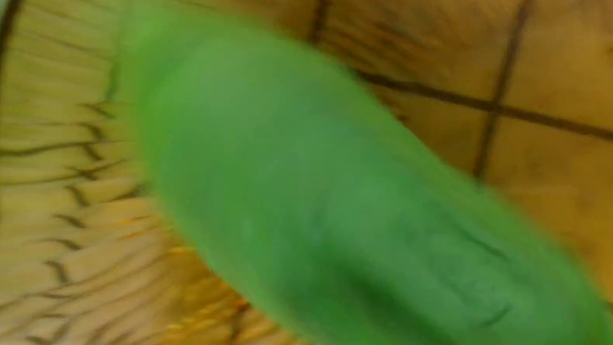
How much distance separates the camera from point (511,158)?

About 170 millimeters

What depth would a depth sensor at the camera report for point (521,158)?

About 170 millimeters

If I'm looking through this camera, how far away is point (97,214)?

About 180 millimeters

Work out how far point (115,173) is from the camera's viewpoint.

About 179 millimeters

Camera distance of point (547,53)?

About 170 millimeters

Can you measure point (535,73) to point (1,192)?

About 136 millimeters

